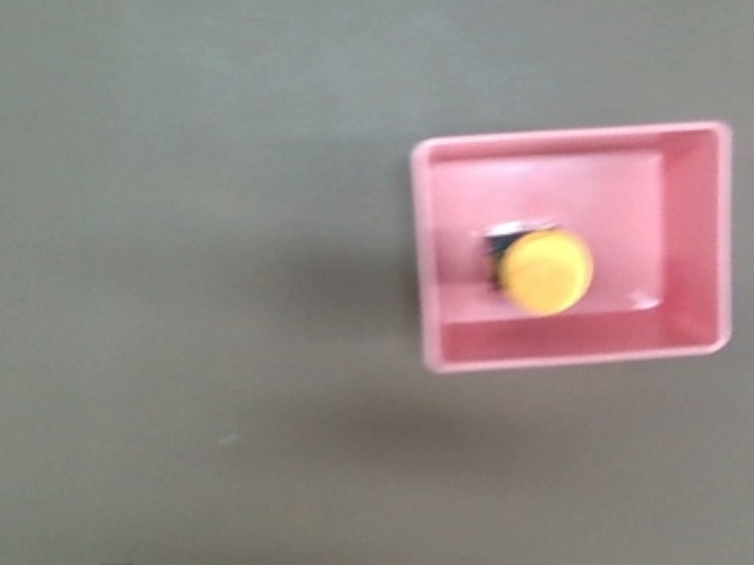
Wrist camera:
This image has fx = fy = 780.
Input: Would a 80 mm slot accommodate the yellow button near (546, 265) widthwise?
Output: yes
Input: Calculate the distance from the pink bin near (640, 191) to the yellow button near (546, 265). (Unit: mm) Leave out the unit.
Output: 110
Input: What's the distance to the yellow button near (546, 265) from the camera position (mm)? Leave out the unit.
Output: 349
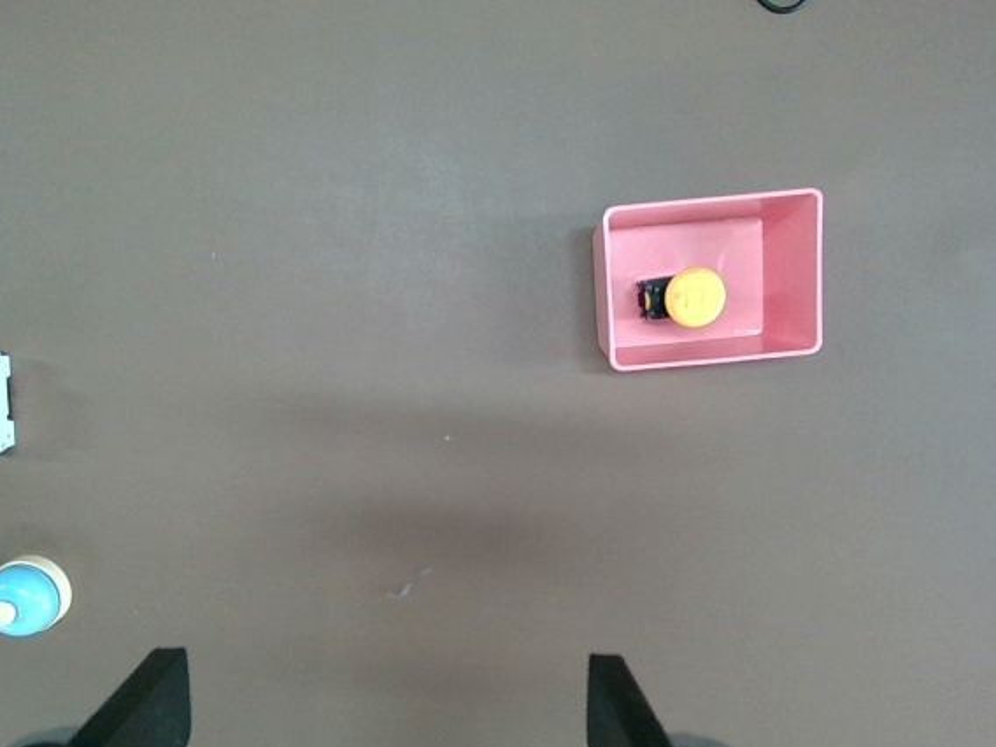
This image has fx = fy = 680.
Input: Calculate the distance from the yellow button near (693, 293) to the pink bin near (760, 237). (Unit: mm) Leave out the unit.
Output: 119
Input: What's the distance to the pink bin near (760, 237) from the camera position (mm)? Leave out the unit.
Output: 509
